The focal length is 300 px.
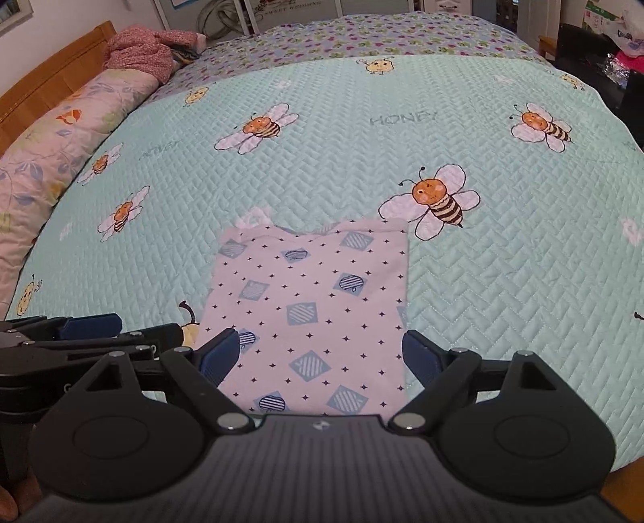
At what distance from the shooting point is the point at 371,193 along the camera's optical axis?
39.8 cm

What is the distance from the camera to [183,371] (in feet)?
0.250

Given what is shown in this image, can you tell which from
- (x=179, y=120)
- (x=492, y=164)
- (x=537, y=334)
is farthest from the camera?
(x=179, y=120)

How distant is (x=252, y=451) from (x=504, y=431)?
0.054 metres

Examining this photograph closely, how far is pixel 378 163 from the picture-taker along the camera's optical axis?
43.1 cm

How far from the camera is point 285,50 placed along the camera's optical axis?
91.1cm

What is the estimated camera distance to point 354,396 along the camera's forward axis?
247 mm

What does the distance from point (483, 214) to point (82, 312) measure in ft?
2.084

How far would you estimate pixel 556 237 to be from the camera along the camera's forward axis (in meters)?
0.302

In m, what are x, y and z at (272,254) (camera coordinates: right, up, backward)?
(-0.061, 0.010, -0.352)

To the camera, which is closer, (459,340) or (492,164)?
(459,340)

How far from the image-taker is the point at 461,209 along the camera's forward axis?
35.4 centimetres

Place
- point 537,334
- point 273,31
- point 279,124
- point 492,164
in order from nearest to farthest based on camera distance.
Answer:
point 537,334 < point 492,164 < point 279,124 < point 273,31

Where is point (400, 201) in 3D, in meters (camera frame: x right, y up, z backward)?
(0.100, 0.080, -0.380)

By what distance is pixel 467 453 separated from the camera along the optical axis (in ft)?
0.154

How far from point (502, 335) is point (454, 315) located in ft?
0.183

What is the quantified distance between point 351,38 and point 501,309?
3.448 ft

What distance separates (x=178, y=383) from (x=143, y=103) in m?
1.345

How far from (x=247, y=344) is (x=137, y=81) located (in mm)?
1287

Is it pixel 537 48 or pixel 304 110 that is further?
pixel 537 48

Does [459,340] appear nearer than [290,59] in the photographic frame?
Yes

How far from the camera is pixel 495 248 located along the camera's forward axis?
0.315m

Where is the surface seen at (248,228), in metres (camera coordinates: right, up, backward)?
(-0.104, 0.048, -0.403)
